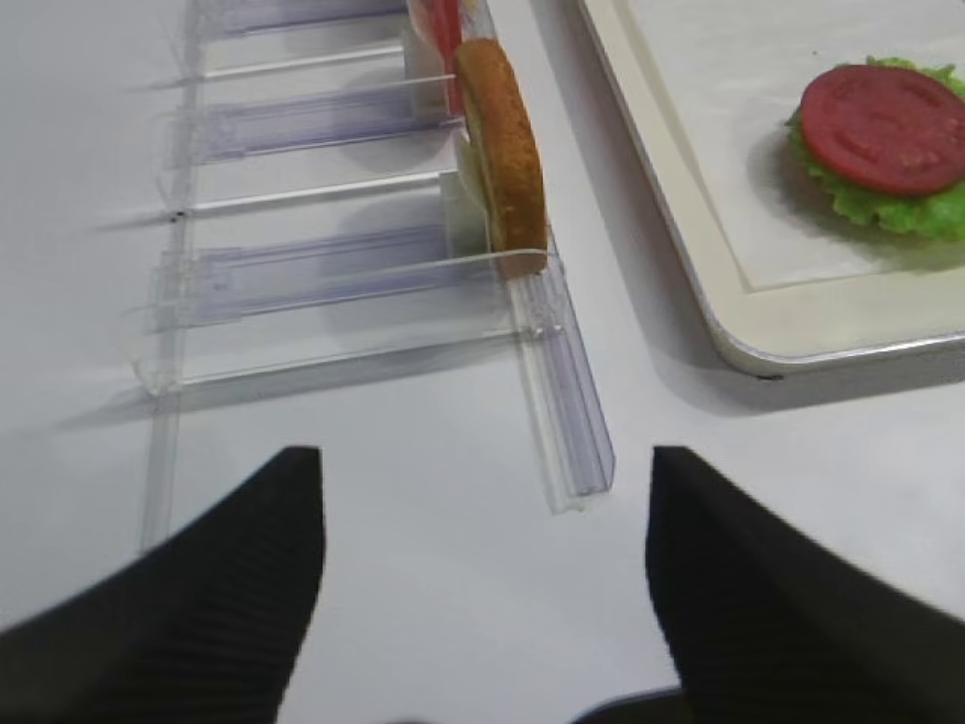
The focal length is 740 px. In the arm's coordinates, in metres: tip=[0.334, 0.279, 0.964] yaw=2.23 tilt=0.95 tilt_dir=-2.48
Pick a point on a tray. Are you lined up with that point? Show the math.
Tray: pixel (795, 328)
Going straight down, the gripper lands at: (488, 666)
Gap right in the image ≈ 0.138 m
Gap up in the image ≈ 0.134 m
Image right, in the arm's axes = (cos(yaw), sin(yaw)) = (cos(2.23), sin(2.23)) = (-0.612, 0.790)
Image up, in the arm's axes = (-sin(yaw), cos(yaw)) = (-0.790, -0.612)
Move = gap right · image right + gap up · image up = 0.138 · (-0.612, 0.790) + 0.134 · (-0.790, -0.612) = (-0.190, 0.027) m
New position = tip + move = (0.334, 0.279) + (-0.190, 0.027) = (0.144, 0.306) m
Length of the move = √((-0.190)² + 0.027²) = 0.192 m
Lined up (within 0.02 m)? 0.192 ≥ 0.02, so no
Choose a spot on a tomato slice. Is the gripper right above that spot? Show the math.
Tomato slice: pixel (885, 127)
Going straight down, the gripper lands at: (488, 666)
Gap right in the image ≈ 0.193 m
Gap up in the image ≈ 0.228 m
Image right, in the arm's axes = (cos(yaw), sin(yaw)) = (cos(2.23), sin(2.23)) = (-0.612, 0.790)
Image up, in the arm's axes = (-sin(yaw), cos(yaw)) = (-0.790, -0.612)
Move = gap right · image right + gap up · image up = 0.193 · (-0.612, 0.790) + 0.228 · (-0.790, -0.612) = (-0.298, 0.013) m
New position = tip + move = (0.334, 0.279) + (-0.298, 0.013) = (0.036, 0.292) m
Length of the move = √((-0.298)² + 0.013²) = 0.298 m
Lined up (within 0.02 m)? 0.298 ≥ 0.02, so no
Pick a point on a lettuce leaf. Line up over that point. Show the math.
Lettuce leaf: pixel (937, 217)
Going straight down, the gripper lands at: (488, 666)
Gap right in the image ≈ 0.205 m
Gap up in the image ≈ 0.178 m
Image right, in the arm's axes = (cos(yaw), sin(yaw)) = (cos(2.23), sin(2.23)) = (-0.612, 0.790)
Image up, in the arm's axes = (-sin(yaw), cos(yaw)) = (-0.790, -0.612)
Move = gap right · image right + gap up · image up = 0.205 · (-0.612, 0.790) + 0.178 · (-0.790, -0.612) = (-0.266, 0.053) m
New position = tip + move = (0.334, 0.279) + (-0.266, 0.053) = (0.068, 0.332) m
Length of the move = √((-0.266)² + 0.053²) = 0.271 m
Lined up before the move (within 0.02 m)? 0.271 ≥ 0.02, so no
